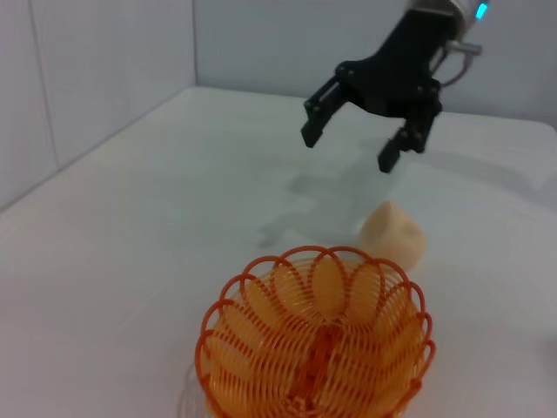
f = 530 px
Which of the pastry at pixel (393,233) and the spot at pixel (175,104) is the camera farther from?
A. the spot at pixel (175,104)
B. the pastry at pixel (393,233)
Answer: A. the spot at pixel (175,104)
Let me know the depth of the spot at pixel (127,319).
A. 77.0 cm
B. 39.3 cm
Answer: B. 39.3 cm
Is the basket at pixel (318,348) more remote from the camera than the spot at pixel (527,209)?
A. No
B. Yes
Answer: A. No
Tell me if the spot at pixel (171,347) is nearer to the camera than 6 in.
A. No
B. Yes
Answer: A. No
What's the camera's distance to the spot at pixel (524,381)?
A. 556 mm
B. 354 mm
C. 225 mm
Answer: B. 354 mm
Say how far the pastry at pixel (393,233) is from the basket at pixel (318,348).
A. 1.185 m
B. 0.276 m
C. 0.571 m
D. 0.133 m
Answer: D. 0.133 m
